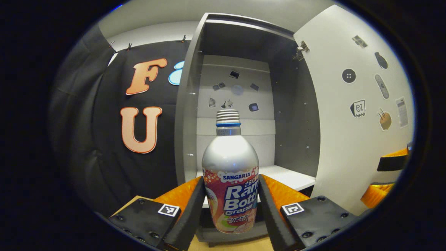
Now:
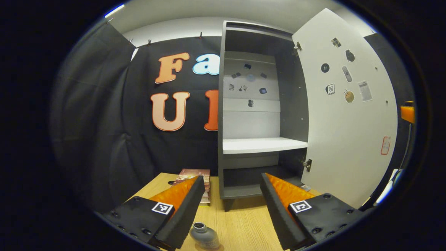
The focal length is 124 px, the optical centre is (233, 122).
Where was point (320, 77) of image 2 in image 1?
[341, 90]
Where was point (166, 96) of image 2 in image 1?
[136, 111]
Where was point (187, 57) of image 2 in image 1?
[164, 63]
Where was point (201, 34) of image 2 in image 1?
[184, 37]
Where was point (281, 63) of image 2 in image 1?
[277, 70]
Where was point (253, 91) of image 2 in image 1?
[241, 108]
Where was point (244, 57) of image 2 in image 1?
[230, 63]
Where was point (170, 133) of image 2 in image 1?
[141, 156]
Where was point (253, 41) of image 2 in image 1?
[243, 40]
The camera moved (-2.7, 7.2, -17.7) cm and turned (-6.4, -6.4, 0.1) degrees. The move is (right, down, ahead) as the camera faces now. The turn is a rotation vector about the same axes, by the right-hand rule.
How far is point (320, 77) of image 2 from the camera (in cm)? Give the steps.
Match in image 1: (341, 90)
Lens distortion: too large to triangulate
Estimated depth ~ 34.6 cm
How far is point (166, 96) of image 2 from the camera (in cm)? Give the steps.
Match in image 1: (136, 111)
Lens distortion: too large to triangulate
Estimated depth ~ 82.5 cm
